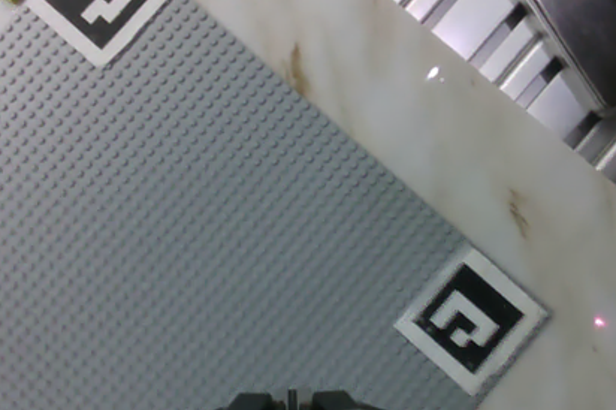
Query: Give the 3D distance separating the black-and-white marker located at (x=471, y=319) and the grey baseplate located at (x=126, y=249). Use a full sentence.
Result: The black-and-white marker located at (x=471, y=319) and the grey baseplate located at (x=126, y=249) sit about 8.8 inches from each other.
Query: Before I pick it up, is the black-and-white marker located at (x=471, y=319) wider than 2 inches? Yes or no?
Result: yes
Query: The grey baseplate located at (x=126, y=249) is how far from the camera? Use a full sentence.
Result: Looking through the camera, the grey baseplate located at (x=126, y=249) is about 16.9 inches away.
